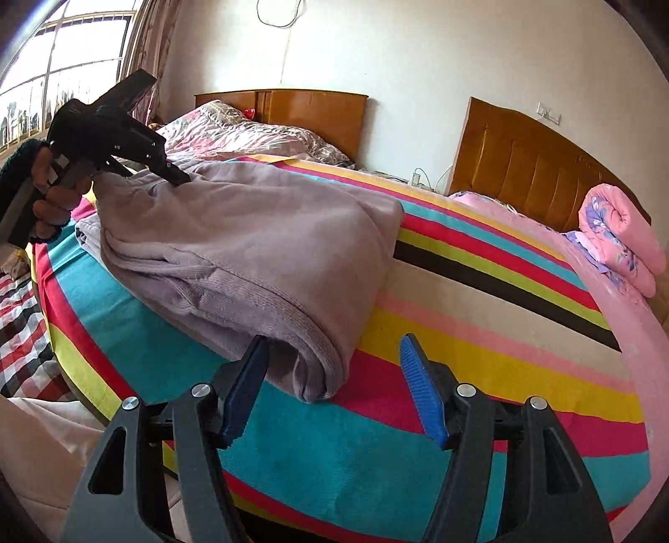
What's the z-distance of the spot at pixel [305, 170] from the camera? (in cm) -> 49.0 centimeters
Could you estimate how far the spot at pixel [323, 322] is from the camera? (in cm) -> 11.4 centimeters
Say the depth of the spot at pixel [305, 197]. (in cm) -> 22.0 centimeters
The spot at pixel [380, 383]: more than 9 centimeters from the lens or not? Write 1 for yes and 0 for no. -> 1
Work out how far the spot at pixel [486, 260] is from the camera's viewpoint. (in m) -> 0.308 meters
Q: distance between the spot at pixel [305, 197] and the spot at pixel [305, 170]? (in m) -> 0.309 meters
